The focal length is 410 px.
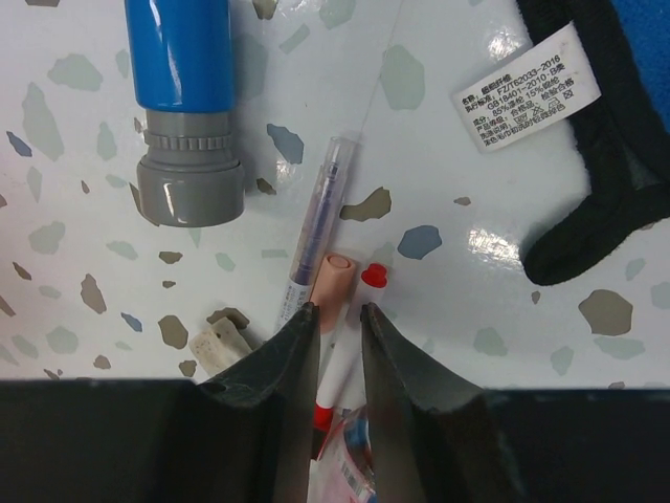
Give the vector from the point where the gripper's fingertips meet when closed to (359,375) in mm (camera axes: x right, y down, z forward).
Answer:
(8, 33, 28)

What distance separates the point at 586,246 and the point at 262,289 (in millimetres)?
117

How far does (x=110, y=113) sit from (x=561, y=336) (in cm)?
18.3

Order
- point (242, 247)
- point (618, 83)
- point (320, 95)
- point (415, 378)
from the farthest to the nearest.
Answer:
point (242, 247), point (320, 95), point (618, 83), point (415, 378)

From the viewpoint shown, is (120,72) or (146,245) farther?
(146,245)

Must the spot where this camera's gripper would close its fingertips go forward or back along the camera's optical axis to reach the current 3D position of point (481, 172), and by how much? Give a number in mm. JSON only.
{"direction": "back", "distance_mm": 19}

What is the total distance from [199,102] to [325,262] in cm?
6.6

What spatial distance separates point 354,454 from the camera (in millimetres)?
148

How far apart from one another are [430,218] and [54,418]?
0.405 ft

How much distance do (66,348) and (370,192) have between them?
177 millimetres

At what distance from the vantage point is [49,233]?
17.5 cm

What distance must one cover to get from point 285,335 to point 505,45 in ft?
0.327

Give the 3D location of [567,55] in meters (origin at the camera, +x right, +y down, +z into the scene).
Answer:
(0.059, -0.053, 0.106)

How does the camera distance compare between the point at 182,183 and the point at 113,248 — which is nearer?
the point at 182,183

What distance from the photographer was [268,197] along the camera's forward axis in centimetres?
14.8

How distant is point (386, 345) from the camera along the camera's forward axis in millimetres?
99

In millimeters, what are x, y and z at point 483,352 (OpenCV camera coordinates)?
(55, 37, 162)

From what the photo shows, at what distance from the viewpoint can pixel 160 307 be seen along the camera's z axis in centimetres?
18.2

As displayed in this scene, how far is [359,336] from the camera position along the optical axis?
0.165m

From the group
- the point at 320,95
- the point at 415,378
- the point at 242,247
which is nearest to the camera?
the point at 415,378

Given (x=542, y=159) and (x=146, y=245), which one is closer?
(x=542, y=159)

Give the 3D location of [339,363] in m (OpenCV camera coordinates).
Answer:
(-0.002, 0.044, 0.172)

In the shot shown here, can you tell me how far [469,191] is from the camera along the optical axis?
0.440 ft

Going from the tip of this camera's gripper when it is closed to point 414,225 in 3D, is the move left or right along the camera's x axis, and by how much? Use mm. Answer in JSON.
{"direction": "right", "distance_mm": 26}

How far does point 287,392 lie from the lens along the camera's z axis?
71 millimetres

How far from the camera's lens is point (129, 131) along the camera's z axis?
0.481 ft

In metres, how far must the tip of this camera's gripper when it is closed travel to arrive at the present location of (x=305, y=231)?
0.030
